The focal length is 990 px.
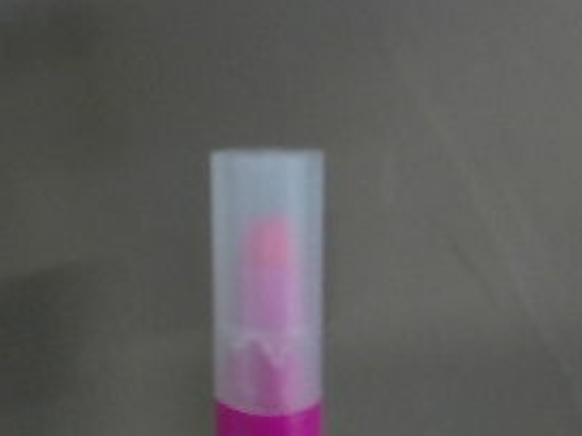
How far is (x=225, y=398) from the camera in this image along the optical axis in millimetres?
139

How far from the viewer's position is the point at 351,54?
185 mm

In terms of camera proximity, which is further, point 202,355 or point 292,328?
point 202,355

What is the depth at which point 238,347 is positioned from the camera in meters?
0.138

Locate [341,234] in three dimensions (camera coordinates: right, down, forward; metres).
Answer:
(0.009, 0.003, 0.188)

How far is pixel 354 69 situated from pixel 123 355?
0.226ft

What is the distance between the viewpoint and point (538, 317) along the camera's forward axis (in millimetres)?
195

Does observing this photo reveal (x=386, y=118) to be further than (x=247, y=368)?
Yes

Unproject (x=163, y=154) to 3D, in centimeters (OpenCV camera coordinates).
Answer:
(-2.4, -1.2, 18.2)

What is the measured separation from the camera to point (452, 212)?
0.191 m

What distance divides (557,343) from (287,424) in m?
0.078

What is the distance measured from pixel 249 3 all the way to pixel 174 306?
58 millimetres

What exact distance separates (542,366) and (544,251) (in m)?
0.023

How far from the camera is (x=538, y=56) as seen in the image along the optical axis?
19.0 centimetres

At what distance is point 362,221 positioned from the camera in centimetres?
18.9

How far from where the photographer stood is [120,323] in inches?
7.29

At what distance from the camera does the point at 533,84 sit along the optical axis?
7.48 inches

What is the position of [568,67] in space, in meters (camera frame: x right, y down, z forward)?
(0.051, -0.028, 0.191)

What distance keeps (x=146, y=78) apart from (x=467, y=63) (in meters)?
0.059

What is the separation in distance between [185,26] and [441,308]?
0.236ft
